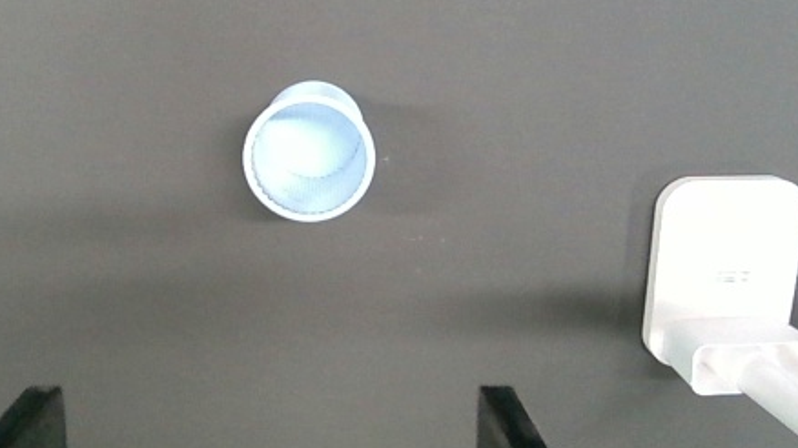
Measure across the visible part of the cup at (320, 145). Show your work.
Physical span ≈ 9.3 cm
Edges: (263, 203), (358, 107)
Span in the image = √((358 − 263)² + (203 − 107)²) = 135 px
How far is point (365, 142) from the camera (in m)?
0.47
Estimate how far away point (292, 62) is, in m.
0.56
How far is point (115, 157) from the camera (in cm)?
58.5
